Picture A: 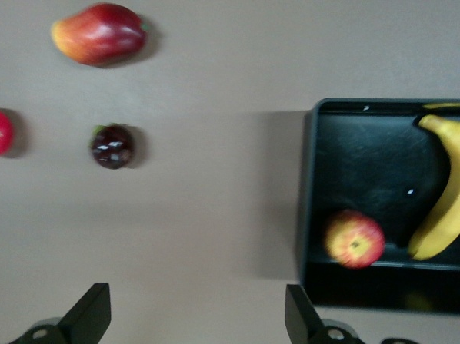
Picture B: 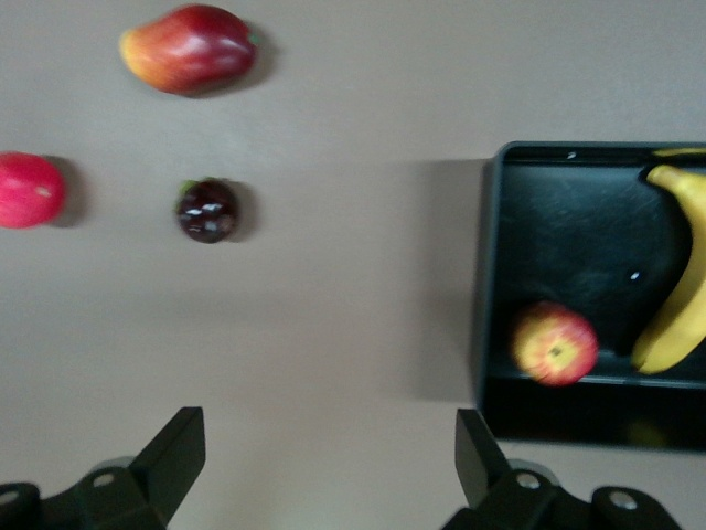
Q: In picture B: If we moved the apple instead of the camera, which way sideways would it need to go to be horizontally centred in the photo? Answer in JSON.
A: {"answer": "left"}
